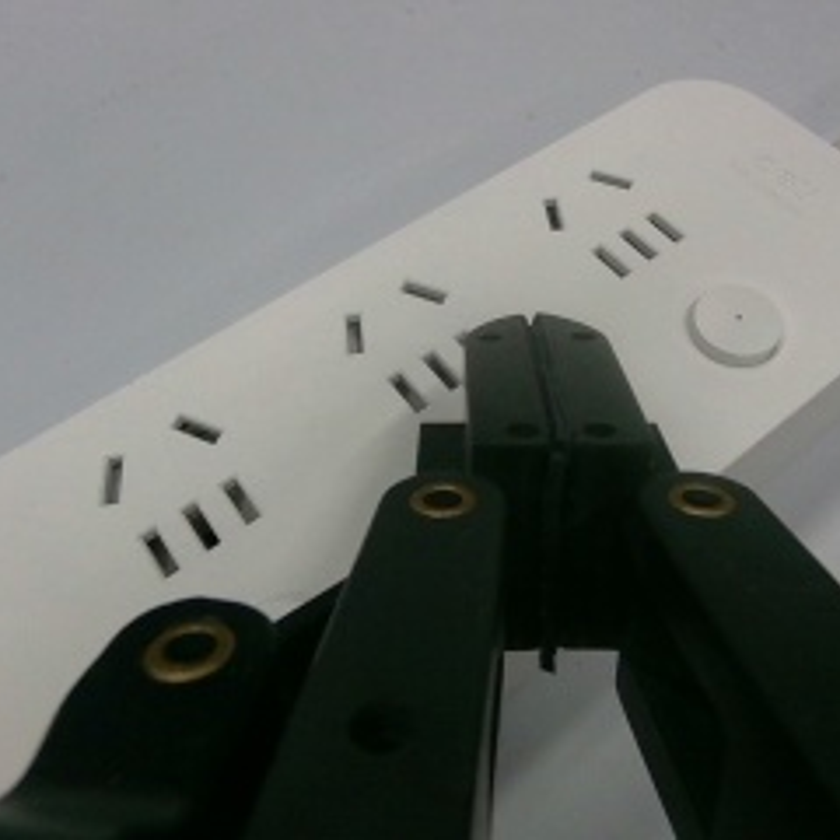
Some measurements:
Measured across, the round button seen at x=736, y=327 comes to 15 mm.
